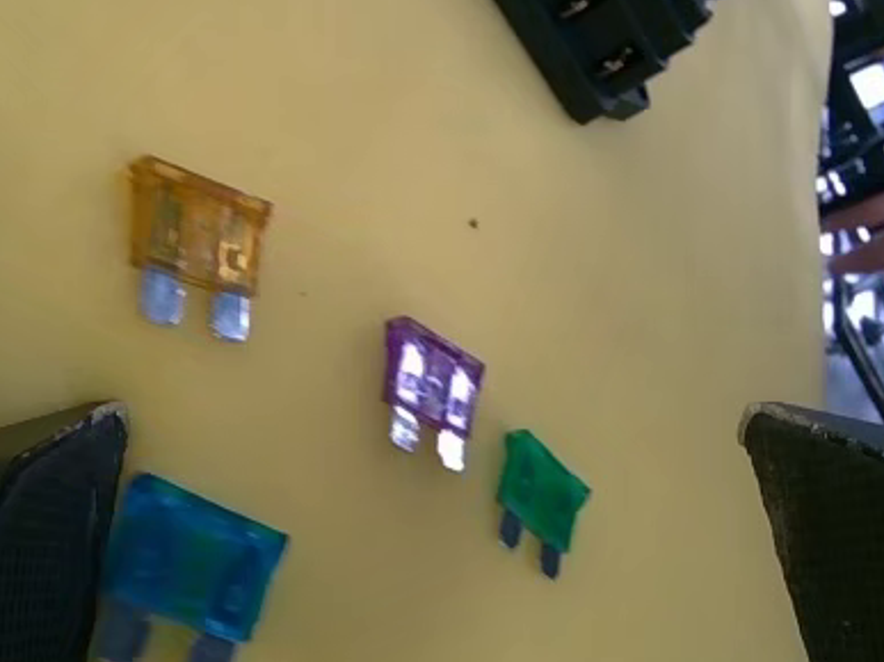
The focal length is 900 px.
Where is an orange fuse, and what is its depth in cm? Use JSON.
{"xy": [193, 243], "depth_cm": 10.8}
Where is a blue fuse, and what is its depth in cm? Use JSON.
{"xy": [188, 578], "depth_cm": 9.6}
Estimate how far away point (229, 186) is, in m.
0.118
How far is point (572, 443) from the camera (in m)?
0.163
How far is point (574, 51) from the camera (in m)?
0.195
